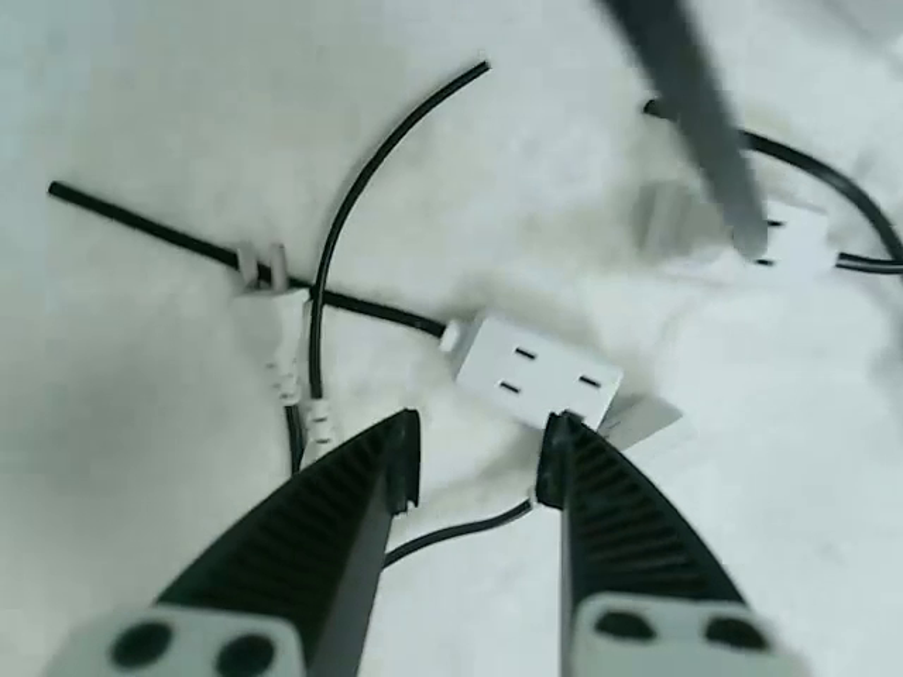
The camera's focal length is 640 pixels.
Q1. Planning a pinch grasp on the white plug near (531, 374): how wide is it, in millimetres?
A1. 26 mm

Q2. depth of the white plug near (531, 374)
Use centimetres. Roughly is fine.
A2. 20 cm

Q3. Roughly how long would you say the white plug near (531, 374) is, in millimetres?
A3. 56 mm

